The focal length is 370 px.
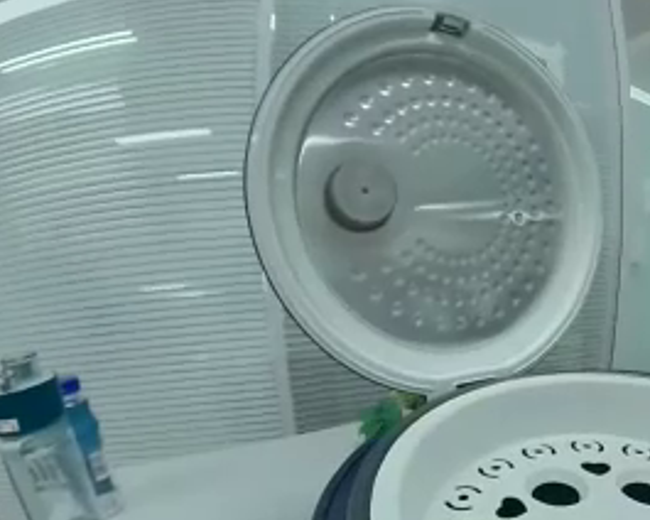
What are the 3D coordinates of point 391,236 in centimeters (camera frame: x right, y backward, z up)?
(4.1, -23.7, 1.6)

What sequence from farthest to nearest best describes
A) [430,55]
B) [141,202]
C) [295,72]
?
1. [141,202]
2. [430,55]
3. [295,72]

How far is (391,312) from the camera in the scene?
234mm

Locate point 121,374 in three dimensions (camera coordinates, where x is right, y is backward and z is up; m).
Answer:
(-0.526, -0.894, -0.264)

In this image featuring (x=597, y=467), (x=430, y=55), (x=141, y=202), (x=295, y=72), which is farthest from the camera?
(x=141, y=202)

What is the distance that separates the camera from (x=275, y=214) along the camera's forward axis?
0.218 meters

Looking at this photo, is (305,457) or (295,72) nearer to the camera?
(295,72)

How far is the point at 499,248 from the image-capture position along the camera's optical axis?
0.251 metres

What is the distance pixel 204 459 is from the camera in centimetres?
57.4

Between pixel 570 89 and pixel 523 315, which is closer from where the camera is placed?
pixel 523 315

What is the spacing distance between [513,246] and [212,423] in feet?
2.939

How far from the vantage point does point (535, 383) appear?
6.80 inches

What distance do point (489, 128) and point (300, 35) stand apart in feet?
2.755

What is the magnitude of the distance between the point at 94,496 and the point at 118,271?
2.216 feet

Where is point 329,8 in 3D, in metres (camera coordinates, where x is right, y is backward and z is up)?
(-0.012, -0.930, 0.655)

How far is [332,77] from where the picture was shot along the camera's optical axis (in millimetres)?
231

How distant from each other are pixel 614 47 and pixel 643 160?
17.91 inches

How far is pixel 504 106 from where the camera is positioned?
0.259 meters

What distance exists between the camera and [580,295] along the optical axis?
0.248 metres

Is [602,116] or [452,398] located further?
[602,116]

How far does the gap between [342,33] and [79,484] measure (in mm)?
419

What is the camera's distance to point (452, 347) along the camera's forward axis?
9.43 inches

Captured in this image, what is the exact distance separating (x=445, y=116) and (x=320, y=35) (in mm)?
97
